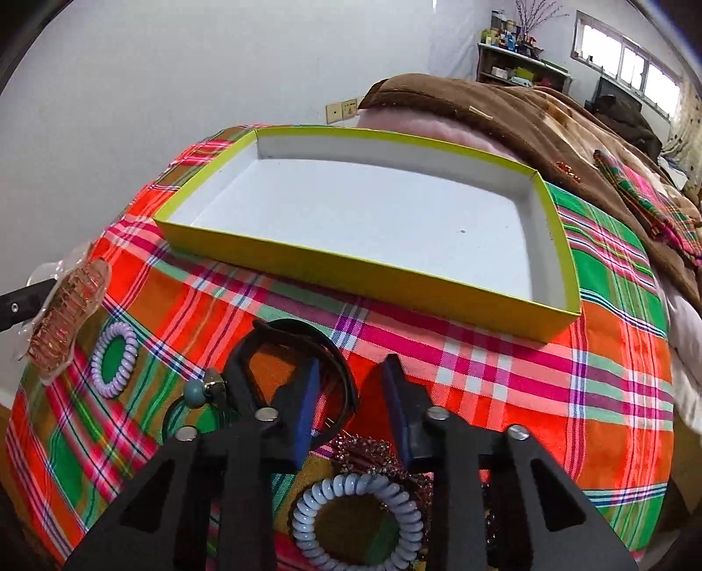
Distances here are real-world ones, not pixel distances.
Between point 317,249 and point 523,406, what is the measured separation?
128mm

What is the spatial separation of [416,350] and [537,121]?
1.814 ft

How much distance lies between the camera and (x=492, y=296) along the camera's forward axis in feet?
0.36

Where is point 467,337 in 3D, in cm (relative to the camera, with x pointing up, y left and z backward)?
(-2.2, -6.2, -13.1)

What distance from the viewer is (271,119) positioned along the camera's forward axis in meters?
0.81

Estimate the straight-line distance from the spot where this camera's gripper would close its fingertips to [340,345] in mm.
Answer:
13

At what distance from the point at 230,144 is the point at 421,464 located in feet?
1.22

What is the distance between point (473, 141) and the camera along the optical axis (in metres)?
0.31

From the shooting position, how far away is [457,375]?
11.9 cm

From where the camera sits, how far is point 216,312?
0.476 ft

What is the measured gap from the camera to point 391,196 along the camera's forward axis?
0.641 ft

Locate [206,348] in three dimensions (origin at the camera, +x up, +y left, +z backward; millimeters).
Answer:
(-29, 79, -133)

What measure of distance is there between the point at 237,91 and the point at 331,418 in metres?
0.97

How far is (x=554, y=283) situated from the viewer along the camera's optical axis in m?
0.13

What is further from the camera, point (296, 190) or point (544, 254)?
point (296, 190)

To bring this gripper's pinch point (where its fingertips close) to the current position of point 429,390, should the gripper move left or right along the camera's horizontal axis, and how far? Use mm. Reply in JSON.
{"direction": "right", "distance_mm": 36}

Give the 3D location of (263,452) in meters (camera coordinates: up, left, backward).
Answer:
(-0.043, 0.023, -0.063)

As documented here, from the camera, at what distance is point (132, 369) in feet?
0.40

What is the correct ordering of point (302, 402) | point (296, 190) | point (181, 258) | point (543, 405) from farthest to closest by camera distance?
1. point (296, 190)
2. point (181, 258)
3. point (543, 405)
4. point (302, 402)

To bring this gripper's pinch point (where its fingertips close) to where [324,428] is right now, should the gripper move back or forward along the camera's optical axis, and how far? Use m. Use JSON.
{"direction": "back", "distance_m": 0.021}

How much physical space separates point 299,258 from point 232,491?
10.8cm

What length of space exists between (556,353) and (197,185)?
11.20 inches

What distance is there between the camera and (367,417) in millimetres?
111

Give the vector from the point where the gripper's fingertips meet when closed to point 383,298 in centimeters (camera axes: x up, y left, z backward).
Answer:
(3.5, -1.7, -1.0)

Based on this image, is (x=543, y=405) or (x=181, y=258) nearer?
(x=543, y=405)

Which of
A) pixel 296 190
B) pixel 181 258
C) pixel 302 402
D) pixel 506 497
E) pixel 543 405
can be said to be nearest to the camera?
pixel 506 497

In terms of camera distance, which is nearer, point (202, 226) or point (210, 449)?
point (210, 449)
